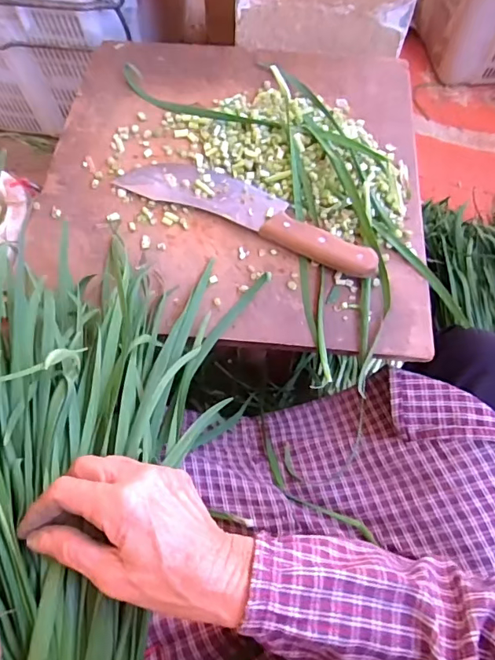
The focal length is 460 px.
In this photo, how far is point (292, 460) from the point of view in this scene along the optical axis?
0.484 meters

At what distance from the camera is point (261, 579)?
267 millimetres

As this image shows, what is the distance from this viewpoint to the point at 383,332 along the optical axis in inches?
17.58

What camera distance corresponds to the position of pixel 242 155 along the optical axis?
533 mm

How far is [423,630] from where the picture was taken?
272mm

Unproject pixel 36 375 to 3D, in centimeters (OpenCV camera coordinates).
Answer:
(-15.2, 3.3, 33.3)

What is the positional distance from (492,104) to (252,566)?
1.259m

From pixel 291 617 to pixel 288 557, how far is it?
0.035 m

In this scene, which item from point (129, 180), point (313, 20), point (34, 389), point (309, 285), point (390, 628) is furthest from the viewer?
point (313, 20)

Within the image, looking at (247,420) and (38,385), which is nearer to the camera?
(38,385)

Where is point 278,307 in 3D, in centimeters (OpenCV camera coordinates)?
(3.1, -2.2, 46.0)

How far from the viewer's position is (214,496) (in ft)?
1.435

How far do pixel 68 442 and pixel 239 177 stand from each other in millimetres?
339

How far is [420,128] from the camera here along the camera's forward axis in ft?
3.572

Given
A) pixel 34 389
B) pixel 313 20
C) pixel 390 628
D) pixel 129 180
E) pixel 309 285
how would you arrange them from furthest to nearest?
pixel 313 20 > pixel 129 180 > pixel 309 285 > pixel 34 389 > pixel 390 628

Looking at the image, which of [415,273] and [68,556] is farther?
[415,273]

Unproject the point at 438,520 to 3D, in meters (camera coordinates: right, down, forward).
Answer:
(0.167, 0.167, 0.404)

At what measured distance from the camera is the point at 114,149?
54.2 cm

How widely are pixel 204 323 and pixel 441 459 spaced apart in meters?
0.251

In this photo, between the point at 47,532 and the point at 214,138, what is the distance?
0.444 meters

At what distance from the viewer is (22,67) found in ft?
2.954

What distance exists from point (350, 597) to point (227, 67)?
0.614 metres

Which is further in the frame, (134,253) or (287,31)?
(287,31)
